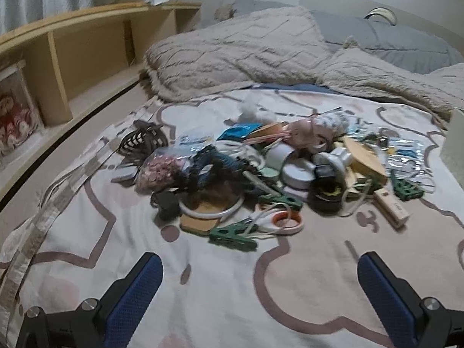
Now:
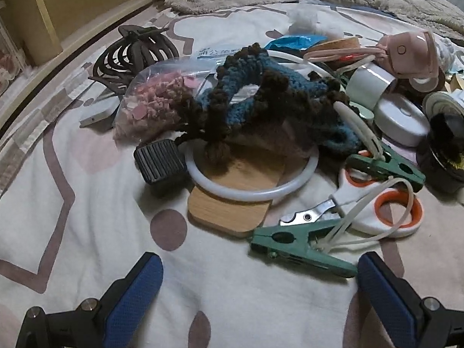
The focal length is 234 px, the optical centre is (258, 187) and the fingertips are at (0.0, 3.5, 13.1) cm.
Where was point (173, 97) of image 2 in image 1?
[170, 170]
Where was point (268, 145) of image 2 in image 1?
[218, 193]
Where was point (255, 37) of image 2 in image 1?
[216, 126]
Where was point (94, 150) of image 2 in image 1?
[123, 196]
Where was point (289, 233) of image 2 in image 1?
[226, 230]
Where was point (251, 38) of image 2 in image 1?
[212, 128]
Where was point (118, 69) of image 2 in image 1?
[132, 148]
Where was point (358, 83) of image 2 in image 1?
[270, 155]
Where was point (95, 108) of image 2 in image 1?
[122, 172]
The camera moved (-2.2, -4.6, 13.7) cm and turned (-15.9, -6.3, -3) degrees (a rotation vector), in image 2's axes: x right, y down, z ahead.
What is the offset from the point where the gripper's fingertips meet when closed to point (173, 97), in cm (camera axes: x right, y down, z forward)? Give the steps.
Same point in image 1: (170, 170)
Lens distortion: noticeable, but triangulation still works here
With the camera's turn undone = (170, 170) rotated by (15.9, 6.3, 3) degrees = (197, 99)
Shift in x = 197 − 173 = 24 px
Pixels from centre = 197 − 258 = -61 px
Depth = (focal length × move right − pixels from centre × move ahead) ÷ shift = (234 × (-2.2) − (-61) × 13.7) ÷ 24 = (-514.8 − (-835.7)) ÷ 24 = 320.9 ÷ 24 = 13.4 cm
Right of the camera ≈ -5.4 cm
Down from the camera ≈ -5.7 cm
Offset = (right, down, depth) − fingertips = (-5.4, -5.7, 13.4) − (0.0, 3.5, 13.1) = (-5.4, -9.2, 0.3) cm
Is that point where the fingertips would close? no
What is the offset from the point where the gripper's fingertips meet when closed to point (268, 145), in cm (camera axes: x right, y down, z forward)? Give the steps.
Same point in image 1: (218, 193)
Lens distortion: too large to triangulate
Depth ≈ 13.6 cm
Right of the camera = (x − centre x) × depth ÷ focal length = (268 − 258) × 13.6 ÷ 234 = 0.6 cm
Down from the camera = (y − centre y) × depth ÷ focal length = (145 − 187) × 13.6 ÷ 234 = -2.4 cm
Offset = (right, down, depth) − fingertips = (0.6, -2.4, 13.6) − (0.0, 3.5, 13.1) = (0.6, -5.9, 0.5) cm
Is that point where the fingertips would close? no
